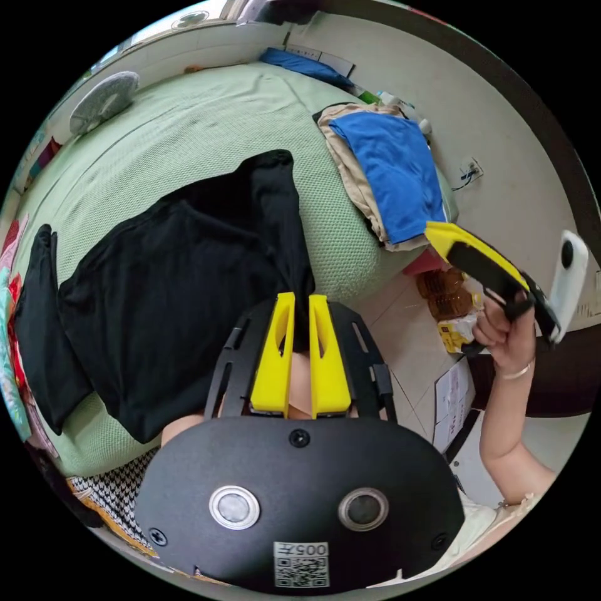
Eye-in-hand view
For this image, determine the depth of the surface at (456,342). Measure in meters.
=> 0.902
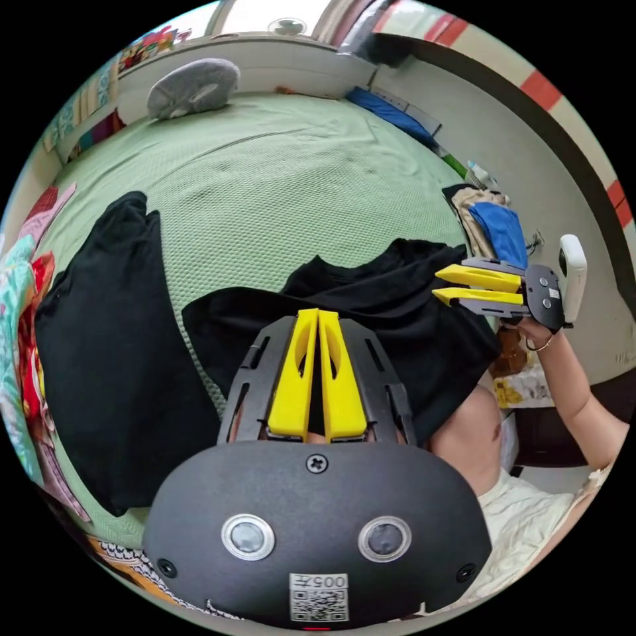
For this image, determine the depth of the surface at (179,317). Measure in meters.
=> 0.176
